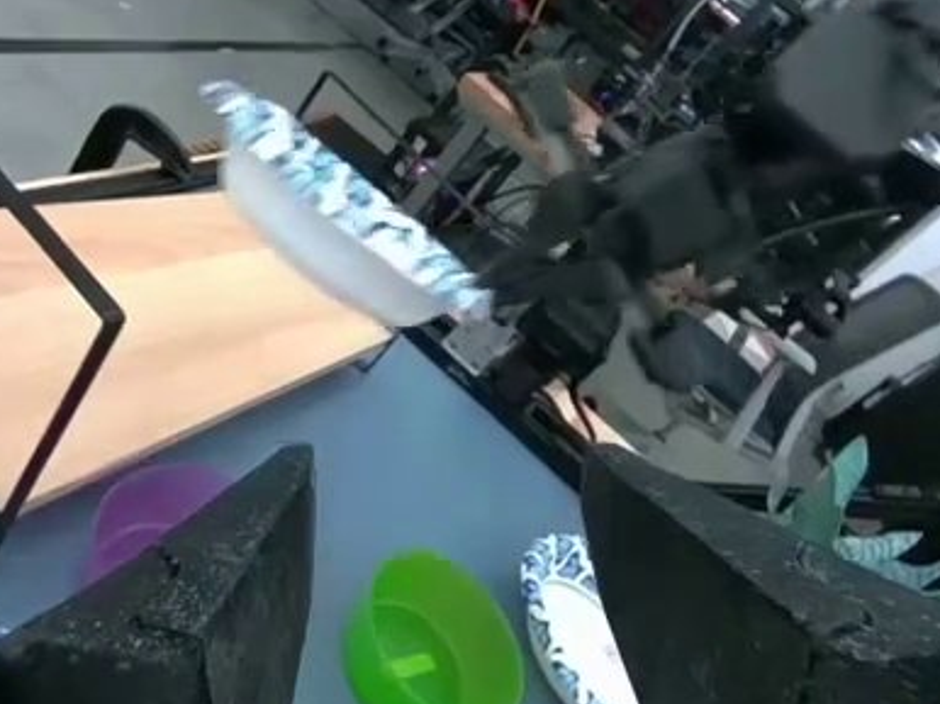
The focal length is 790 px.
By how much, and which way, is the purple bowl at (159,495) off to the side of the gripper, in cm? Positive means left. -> +14
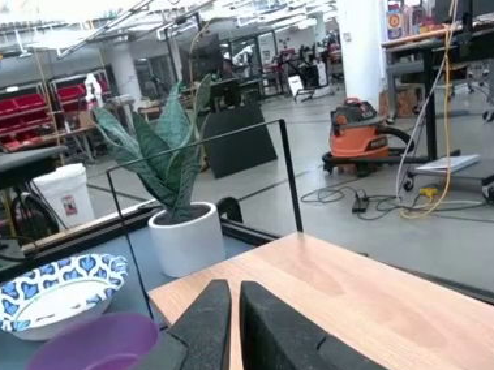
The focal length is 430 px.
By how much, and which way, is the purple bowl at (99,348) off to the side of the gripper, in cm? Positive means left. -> +10
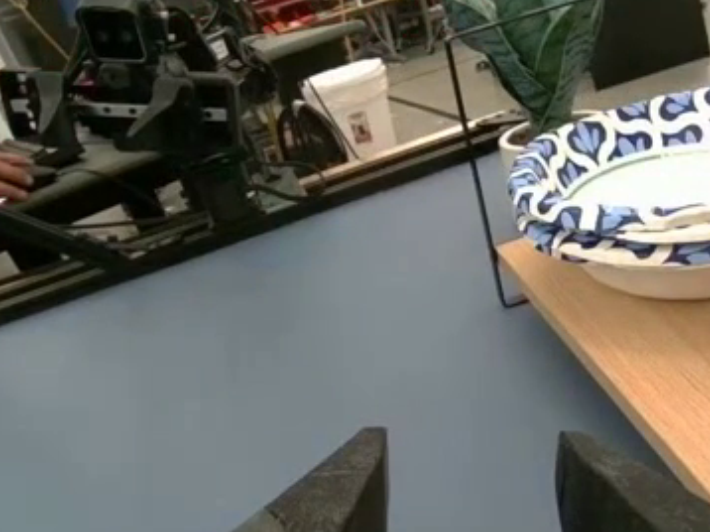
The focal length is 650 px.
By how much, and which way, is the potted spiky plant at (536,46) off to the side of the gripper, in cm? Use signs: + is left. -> -8
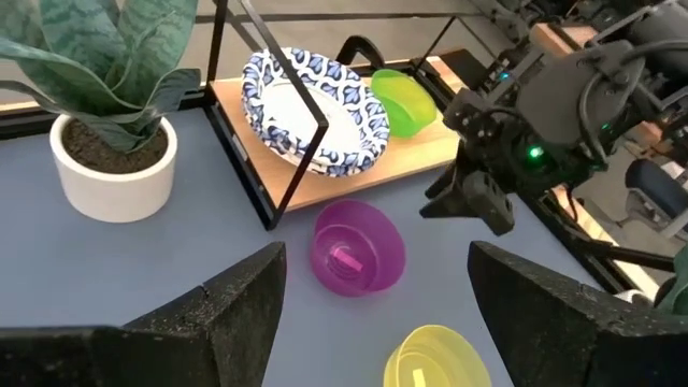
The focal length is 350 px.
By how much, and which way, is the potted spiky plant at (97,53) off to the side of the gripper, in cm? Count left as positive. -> +19
